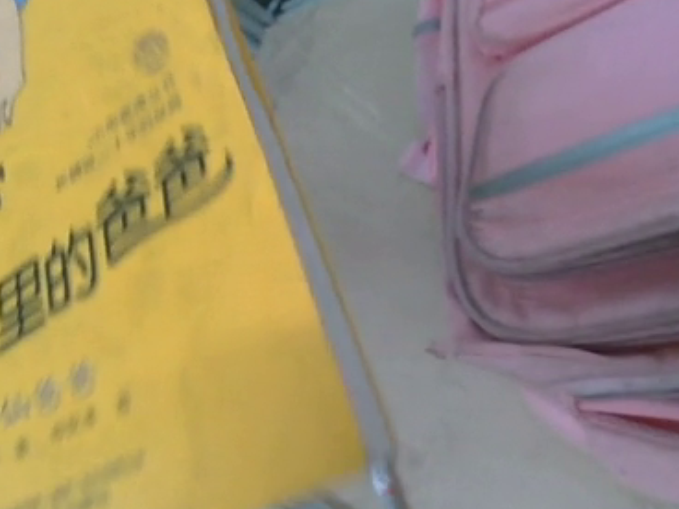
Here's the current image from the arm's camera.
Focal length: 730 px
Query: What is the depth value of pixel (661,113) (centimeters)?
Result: About 29.3 centimeters.
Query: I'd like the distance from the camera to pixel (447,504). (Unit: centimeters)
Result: About 36.6 centimeters.
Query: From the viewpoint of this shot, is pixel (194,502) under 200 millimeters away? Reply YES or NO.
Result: YES.
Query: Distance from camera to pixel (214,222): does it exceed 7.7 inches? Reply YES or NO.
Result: NO.
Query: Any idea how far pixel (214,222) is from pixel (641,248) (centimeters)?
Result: About 18.4 centimeters.
